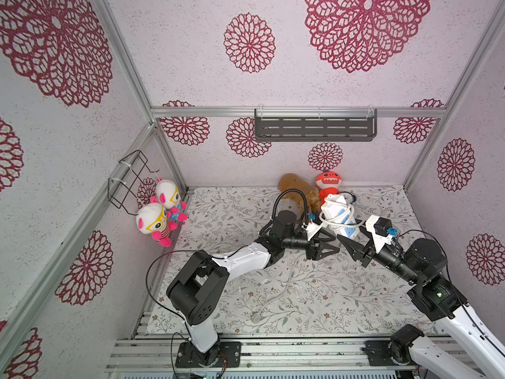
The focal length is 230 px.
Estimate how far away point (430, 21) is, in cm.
74.0
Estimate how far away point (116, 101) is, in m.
0.784
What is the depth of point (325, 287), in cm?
90.2
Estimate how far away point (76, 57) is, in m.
0.630
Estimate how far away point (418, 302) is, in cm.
50.3
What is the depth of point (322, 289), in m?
0.894
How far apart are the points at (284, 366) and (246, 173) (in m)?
0.855
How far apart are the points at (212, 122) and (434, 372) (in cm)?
111.5
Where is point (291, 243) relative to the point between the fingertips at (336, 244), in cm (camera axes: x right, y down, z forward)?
-14.8, -0.9, -3.9
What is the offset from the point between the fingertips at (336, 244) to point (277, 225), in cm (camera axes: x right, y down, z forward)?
-19.1, -7.0, -9.6
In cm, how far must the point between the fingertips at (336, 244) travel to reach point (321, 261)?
23.0
